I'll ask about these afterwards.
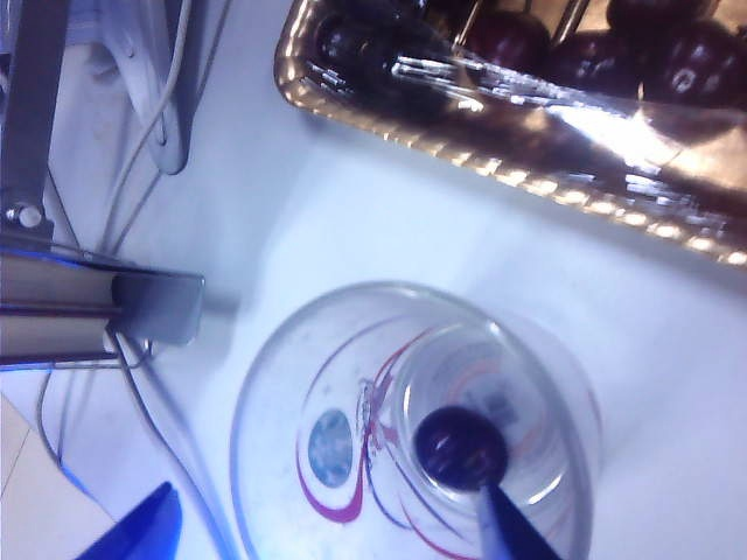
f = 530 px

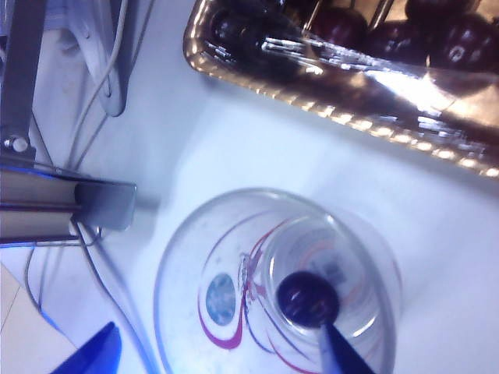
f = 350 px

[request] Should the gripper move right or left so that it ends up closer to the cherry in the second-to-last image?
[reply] Right.
